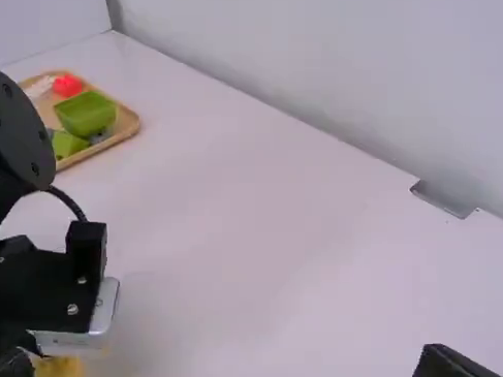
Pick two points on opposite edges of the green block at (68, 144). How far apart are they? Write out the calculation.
True size ≈ 3.2 cm
Edge pixels: (62, 131), (73, 153)
Apparent size = √((73 − 62)² + (153 − 131)²) = 25 px
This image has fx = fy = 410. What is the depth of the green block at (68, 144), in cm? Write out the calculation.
Distance from the camera = focal length × true size / apparent size = 410 × 3.2 / 25 = 52.5 cm
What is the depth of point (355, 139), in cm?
55.0
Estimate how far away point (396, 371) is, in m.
0.311
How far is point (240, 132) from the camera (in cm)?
56.0
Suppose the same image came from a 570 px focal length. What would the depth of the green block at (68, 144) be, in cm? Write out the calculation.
Distance from the camera = focal length × true size / apparent size = 570 × 3.2 / 25 = 73.0 cm
